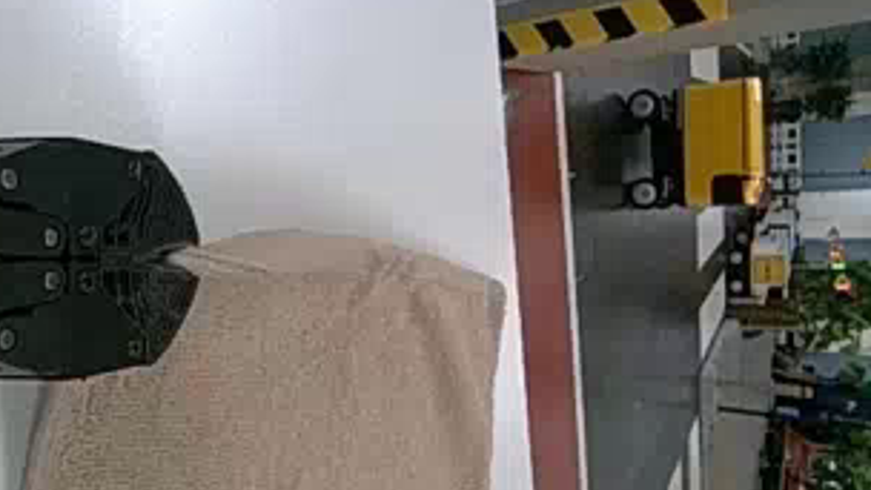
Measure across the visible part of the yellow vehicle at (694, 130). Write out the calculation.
True size ≈ 70.5 cm
Opposite edges: (692, 87), (698, 207)
Size in pixels = √((698 - 692)² + (207 - 87)²) = 120 px
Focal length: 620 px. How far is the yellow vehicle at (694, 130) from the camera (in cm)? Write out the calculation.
Depth = focal length · true size / size in pixels = 620 · 70.5 / 120 = 364.2 cm
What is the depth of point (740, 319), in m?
7.827
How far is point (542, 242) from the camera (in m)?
2.749
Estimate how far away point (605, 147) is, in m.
3.622
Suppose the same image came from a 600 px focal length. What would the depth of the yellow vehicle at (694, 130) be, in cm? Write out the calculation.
Depth = focal length · true size / size in pixels = 600 · 70.5 / 120 = 352.5 cm
